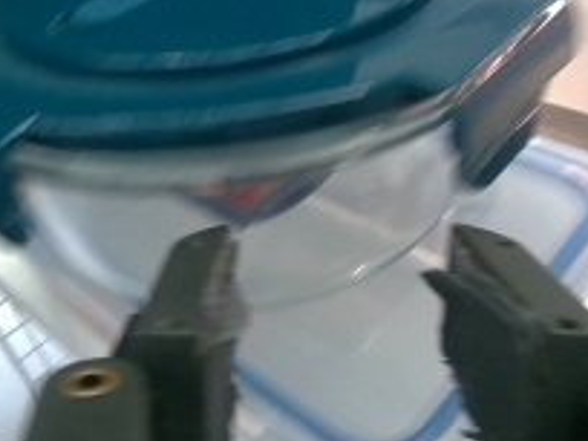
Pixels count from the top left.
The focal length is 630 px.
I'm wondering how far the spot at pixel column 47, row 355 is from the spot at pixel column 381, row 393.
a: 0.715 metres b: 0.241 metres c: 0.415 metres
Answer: c
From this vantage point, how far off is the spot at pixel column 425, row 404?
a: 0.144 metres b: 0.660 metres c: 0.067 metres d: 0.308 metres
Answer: a
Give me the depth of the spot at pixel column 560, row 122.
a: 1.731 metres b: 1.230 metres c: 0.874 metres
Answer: a
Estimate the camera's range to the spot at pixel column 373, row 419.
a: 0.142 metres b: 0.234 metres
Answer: a
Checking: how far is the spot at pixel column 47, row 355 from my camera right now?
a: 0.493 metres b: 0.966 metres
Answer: a
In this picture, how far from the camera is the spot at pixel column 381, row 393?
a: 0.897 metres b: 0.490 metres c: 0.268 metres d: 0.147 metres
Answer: d
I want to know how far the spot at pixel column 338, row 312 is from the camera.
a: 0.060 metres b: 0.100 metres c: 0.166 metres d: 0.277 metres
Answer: c
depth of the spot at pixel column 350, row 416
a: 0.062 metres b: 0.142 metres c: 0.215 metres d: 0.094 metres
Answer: b
